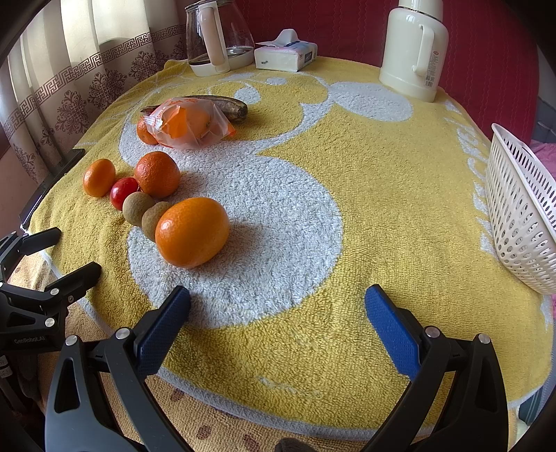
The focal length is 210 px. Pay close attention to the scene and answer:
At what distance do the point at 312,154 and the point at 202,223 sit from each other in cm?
11.6

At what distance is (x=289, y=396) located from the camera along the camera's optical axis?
76 mm

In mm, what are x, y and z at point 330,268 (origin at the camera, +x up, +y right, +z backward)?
(-23, 31, -117)

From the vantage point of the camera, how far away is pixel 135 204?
0.13 m

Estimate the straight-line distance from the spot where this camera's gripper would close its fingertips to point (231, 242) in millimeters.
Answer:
40

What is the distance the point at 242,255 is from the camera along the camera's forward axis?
0.13 metres

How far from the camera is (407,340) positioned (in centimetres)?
6.1

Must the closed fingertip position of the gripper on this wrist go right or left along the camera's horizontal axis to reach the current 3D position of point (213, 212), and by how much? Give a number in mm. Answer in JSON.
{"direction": "left", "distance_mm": 34}

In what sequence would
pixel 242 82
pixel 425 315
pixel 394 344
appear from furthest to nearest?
pixel 242 82
pixel 425 315
pixel 394 344

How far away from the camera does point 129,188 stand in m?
0.14

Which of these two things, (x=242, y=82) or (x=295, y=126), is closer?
(x=295, y=126)

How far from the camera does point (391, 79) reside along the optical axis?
284 mm

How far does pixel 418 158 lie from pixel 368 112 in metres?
0.09

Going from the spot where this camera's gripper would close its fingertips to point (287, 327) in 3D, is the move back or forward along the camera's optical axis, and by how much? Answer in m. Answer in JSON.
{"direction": "back", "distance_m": 0.031}

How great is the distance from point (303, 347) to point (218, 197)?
0.12 m

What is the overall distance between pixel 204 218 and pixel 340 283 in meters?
0.08

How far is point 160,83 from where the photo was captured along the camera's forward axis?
0.36 metres

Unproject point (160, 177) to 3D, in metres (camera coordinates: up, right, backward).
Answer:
(0.038, -0.086, -0.140)

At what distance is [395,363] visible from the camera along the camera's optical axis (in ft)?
0.21

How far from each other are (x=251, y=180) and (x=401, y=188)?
0.398 feet

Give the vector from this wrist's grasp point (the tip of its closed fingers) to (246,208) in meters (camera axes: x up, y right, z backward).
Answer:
(0.050, -0.021, -0.017)

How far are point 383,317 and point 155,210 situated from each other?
14.4 cm

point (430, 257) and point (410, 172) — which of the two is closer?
point (430, 257)

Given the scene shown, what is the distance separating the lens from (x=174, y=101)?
0.16 m

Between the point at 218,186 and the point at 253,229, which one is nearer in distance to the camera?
the point at 253,229

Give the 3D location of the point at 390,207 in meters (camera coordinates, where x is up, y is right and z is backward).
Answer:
(0.015, 0.084, -0.141)

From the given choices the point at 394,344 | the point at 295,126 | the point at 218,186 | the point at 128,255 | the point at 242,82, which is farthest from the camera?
the point at 242,82
